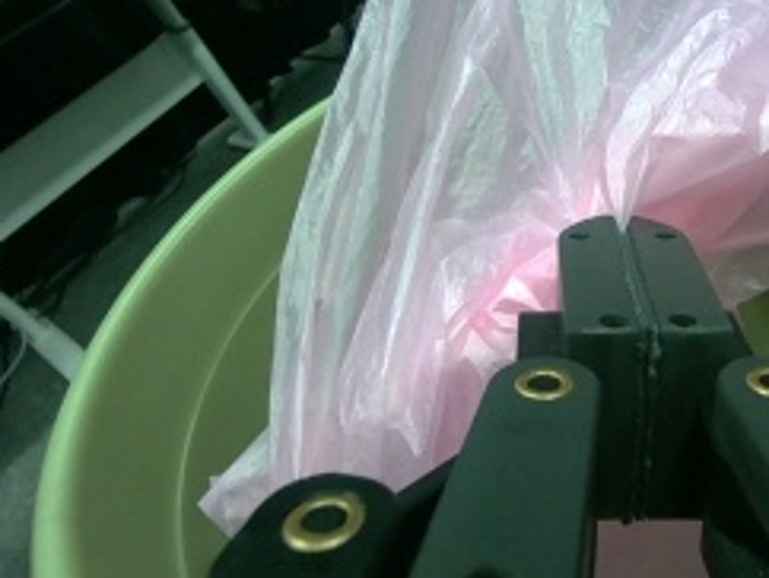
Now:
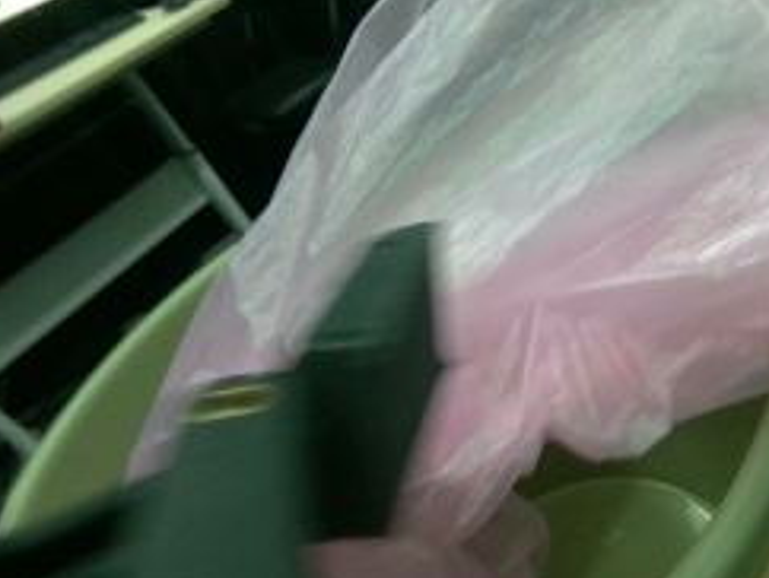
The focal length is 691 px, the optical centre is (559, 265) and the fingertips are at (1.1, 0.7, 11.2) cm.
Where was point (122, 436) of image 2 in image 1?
[174, 336]
